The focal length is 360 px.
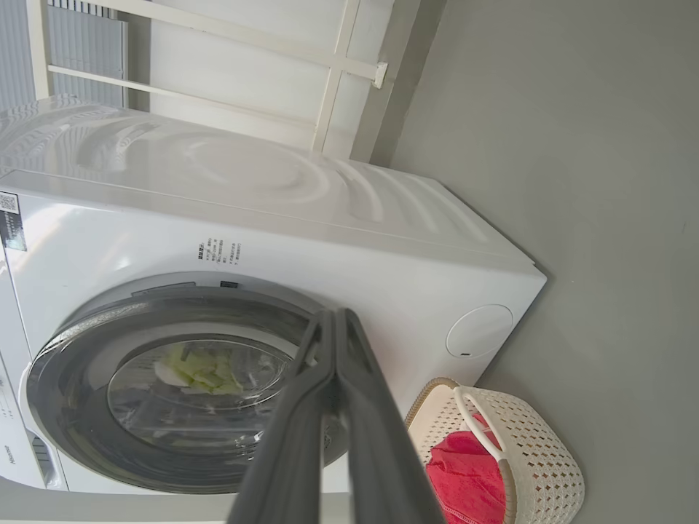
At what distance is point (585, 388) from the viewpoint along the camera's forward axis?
0.462m

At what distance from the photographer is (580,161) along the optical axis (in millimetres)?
508

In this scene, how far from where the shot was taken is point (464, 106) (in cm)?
80.1

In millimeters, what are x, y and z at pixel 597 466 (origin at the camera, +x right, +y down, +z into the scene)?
(290, 241, 426)

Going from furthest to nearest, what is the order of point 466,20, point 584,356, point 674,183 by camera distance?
point 466,20, point 584,356, point 674,183

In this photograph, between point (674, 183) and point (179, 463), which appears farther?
point (179, 463)

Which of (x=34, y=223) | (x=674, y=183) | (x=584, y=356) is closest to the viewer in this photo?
(x=34, y=223)

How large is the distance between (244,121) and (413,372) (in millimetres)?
917

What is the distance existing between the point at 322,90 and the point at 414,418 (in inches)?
37.72

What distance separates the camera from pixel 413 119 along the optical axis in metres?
1.030

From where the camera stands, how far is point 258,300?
38.4cm

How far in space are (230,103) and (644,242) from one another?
1.054 m

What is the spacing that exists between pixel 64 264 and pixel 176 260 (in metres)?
0.118

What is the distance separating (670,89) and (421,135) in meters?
0.611

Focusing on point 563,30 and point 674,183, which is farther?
point 563,30

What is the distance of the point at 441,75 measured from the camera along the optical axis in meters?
0.904

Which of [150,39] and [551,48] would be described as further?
[150,39]

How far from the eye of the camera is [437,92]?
914 millimetres

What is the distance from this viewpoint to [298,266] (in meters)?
0.415

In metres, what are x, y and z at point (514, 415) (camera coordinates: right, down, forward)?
(0.187, 0.175, 0.414)

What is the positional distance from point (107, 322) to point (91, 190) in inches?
5.52

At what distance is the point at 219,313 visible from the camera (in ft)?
1.251

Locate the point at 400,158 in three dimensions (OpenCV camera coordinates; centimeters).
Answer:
(15.0, -31.1, 108.5)
